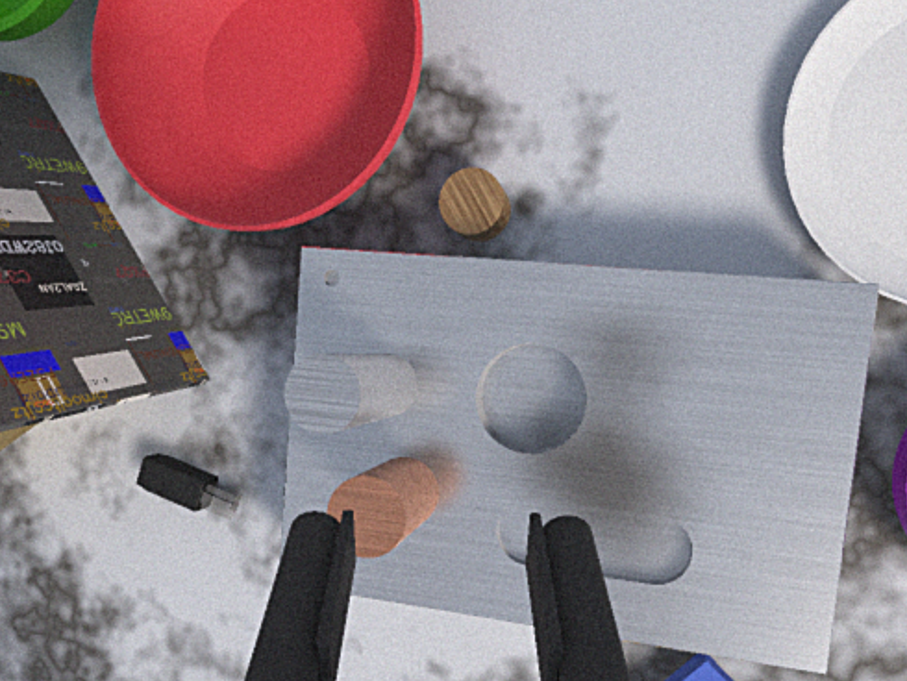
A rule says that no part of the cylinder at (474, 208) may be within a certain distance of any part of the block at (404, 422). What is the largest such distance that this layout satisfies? 1 cm
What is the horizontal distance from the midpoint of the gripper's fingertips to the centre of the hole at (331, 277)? 10 cm
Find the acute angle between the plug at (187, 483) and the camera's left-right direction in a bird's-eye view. 20°
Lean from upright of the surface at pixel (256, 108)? 90°
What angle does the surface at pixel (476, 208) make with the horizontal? 0°
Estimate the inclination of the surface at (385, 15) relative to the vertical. 54°
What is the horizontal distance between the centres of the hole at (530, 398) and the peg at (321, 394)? 5 cm
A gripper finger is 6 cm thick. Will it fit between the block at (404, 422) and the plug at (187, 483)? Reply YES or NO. NO
